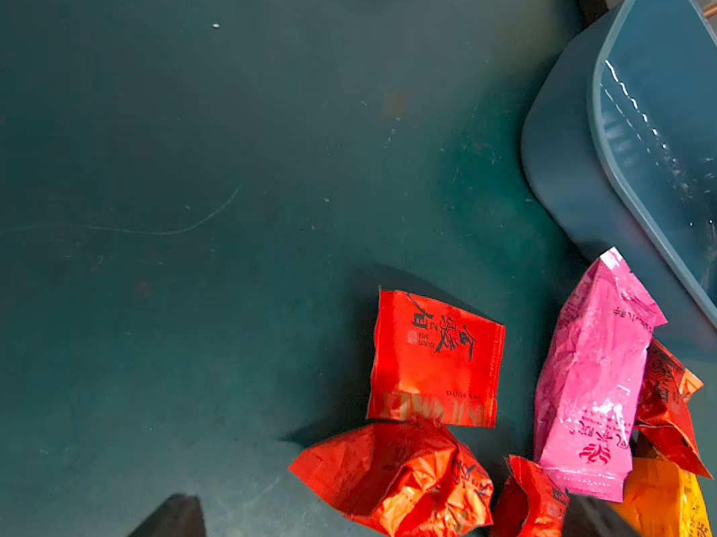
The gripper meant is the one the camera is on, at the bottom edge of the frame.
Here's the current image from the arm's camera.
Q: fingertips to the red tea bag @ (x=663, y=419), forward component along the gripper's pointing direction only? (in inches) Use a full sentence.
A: For the fingertips to be even with the red tea bag @ (x=663, y=419), the arm must advance 5.4 inches.
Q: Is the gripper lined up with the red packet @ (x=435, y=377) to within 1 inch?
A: No.
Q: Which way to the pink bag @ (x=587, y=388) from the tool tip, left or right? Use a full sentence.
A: Relative to my fingers, the pink bag @ (x=587, y=388) is on my right.
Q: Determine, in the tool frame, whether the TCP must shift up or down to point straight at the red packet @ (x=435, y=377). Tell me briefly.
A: Move down.
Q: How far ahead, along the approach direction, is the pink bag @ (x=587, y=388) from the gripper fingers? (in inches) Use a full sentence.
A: The remaining forward travel before the fingers are even with the pink bag @ (x=587, y=388) is 5.1 inches.
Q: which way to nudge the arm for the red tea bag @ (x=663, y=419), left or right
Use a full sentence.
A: The side of the gripper that the red tea bag @ (x=663, y=419) is on is the right.
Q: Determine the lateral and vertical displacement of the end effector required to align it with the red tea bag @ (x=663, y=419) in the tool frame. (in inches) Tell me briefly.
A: Move 6.3 inches right and 4.0 inches down.
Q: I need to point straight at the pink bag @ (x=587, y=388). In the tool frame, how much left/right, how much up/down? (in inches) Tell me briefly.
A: It's 4.3 inches right and 2.9 inches down.
